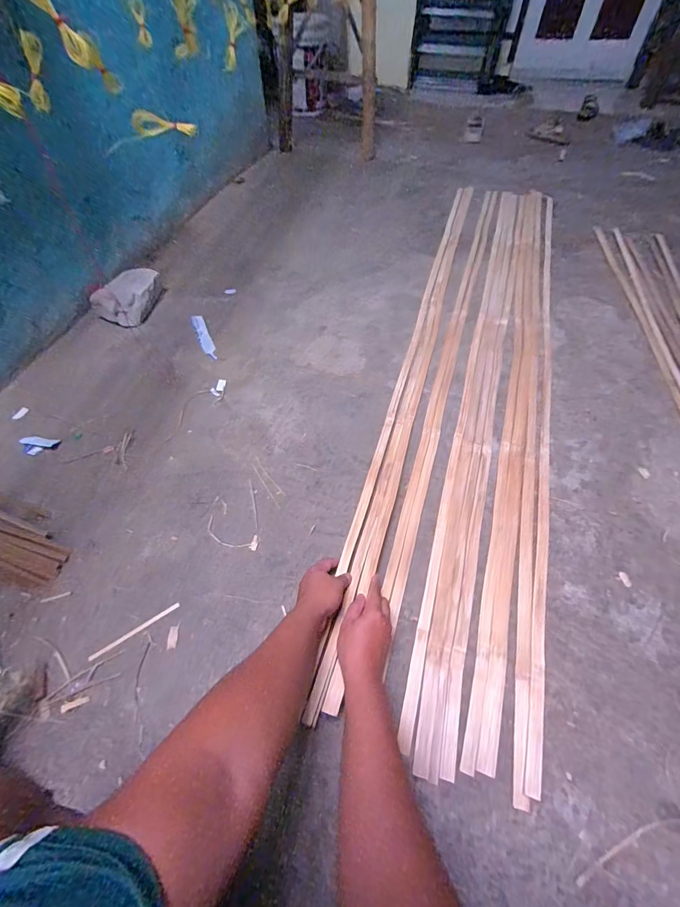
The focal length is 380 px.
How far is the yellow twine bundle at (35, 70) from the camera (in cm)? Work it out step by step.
Endpoints: (28, 30), (41, 113)
True span ≈ 13.7 cm
Span in the image = √((41 - 28)² + (113 - 30)²) = 84 px
Depth = focal length · true span / span in the image = 380 · 13.7 / 84 = 62.0 cm
